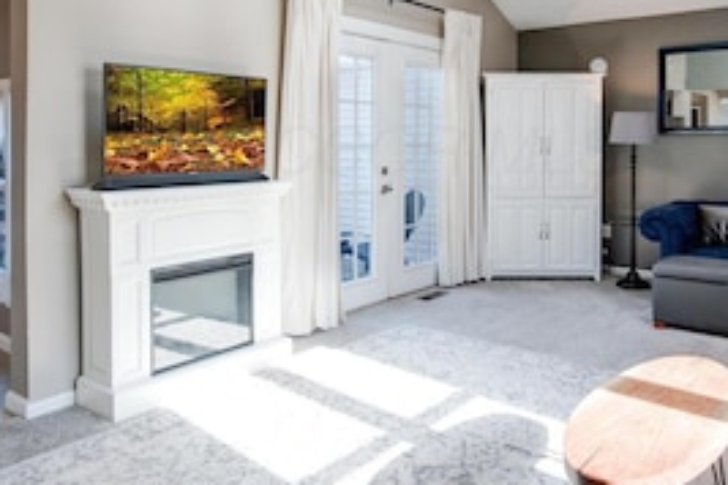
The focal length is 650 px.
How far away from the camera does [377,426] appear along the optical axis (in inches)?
113

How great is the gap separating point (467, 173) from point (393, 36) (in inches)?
52.0

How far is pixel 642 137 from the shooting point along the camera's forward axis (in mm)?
4966

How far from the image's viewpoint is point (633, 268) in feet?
17.0

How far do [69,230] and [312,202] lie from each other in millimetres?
1379

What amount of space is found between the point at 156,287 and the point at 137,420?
1.89ft

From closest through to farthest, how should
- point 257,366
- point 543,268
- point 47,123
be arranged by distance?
point 47,123
point 257,366
point 543,268

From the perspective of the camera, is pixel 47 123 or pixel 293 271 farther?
pixel 293 271

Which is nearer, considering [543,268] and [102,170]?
[102,170]

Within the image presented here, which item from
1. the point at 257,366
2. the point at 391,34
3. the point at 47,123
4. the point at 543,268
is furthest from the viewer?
the point at 543,268

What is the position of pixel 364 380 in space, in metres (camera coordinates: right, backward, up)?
(0.04, -3.39, -0.65)

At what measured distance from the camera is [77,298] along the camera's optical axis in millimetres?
3268

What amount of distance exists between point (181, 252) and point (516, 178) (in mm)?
3124

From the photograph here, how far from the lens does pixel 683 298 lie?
3938 mm

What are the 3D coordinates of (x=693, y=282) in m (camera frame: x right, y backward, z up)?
(2.07, -3.87, -0.23)

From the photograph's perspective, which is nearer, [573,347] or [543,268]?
[573,347]

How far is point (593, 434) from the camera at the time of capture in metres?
1.84

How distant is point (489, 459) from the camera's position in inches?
100.0

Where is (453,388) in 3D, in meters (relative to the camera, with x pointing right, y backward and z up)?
(0.46, -3.22, -0.67)

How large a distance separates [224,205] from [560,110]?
3.15m

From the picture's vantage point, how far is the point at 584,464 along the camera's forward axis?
1.68 meters

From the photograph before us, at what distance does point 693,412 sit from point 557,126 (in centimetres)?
377

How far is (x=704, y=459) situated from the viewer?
1690 mm
